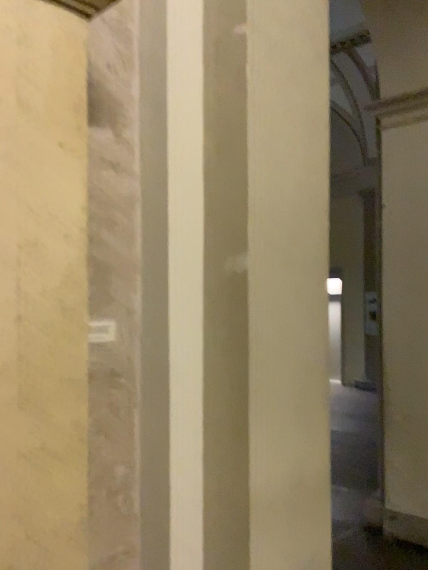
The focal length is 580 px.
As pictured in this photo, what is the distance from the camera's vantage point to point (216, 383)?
6.84 ft

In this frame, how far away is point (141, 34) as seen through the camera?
2.14 metres

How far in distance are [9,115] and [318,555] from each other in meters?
2.02

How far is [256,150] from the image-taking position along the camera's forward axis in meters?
2.09

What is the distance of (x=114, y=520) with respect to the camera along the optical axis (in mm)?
2017

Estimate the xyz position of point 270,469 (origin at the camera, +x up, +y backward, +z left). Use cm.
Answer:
(-68, -210, -21)

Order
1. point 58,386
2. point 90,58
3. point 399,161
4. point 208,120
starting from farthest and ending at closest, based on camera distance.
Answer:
point 399,161 > point 208,120 > point 90,58 > point 58,386

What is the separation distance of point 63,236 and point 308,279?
1.07 metres

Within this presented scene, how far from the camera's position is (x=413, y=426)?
4111 mm

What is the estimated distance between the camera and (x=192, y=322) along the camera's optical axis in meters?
2.11

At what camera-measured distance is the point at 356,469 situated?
4524 millimetres

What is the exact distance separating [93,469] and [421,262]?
2963 millimetres

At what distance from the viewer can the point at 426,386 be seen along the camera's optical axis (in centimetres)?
405

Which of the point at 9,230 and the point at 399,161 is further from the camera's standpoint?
the point at 399,161

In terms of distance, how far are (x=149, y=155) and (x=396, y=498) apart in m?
3.27

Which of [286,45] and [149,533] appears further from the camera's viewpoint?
[286,45]

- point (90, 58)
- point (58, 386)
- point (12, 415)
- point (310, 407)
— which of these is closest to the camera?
point (12, 415)

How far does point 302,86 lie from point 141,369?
1.29 m

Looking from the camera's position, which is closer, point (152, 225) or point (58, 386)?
point (58, 386)

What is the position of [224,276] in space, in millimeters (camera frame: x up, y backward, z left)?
(31, -2077, -39)

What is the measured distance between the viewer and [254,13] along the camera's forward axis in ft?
6.92

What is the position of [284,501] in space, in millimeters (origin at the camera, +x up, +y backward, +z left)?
(-822, -2160, -265)

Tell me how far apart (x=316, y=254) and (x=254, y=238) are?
0.42 m
